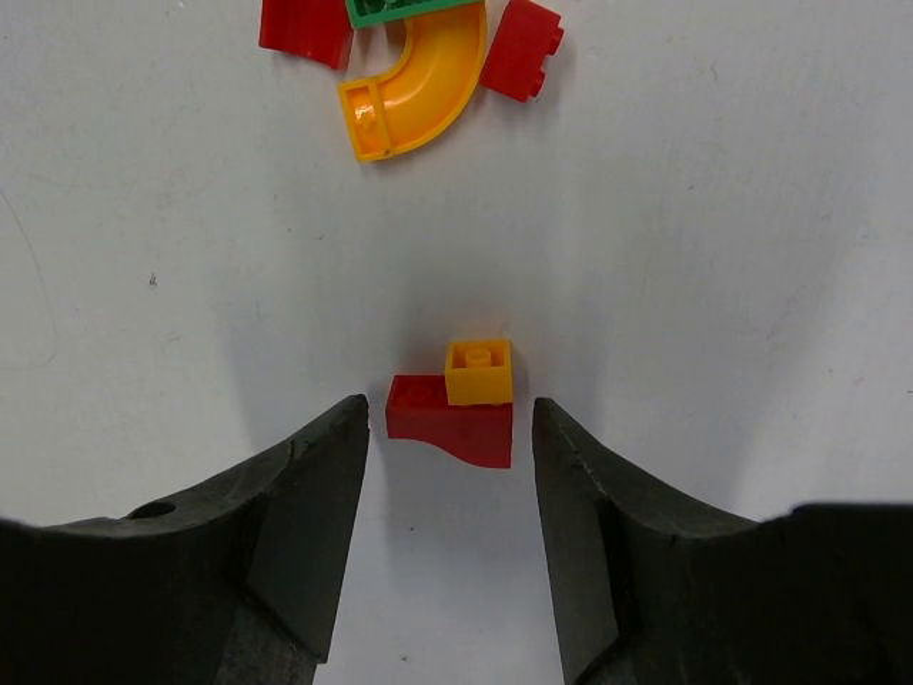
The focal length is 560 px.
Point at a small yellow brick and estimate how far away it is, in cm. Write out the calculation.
Pixel: (480, 371)
Endpoints: (445, 373), (511, 371)
Size in the image = sqrt((511 - 445)**2 + (373 - 371)**2) = 66 px
True size ~ 1.6 cm
Depth = focal length * true size / size in the image = 560 * 1.6 / 66 = 13.6 cm
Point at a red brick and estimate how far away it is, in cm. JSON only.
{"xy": [455, 430], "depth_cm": 14.1}
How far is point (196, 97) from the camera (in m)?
0.121
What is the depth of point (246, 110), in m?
0.122
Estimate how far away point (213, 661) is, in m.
0.067
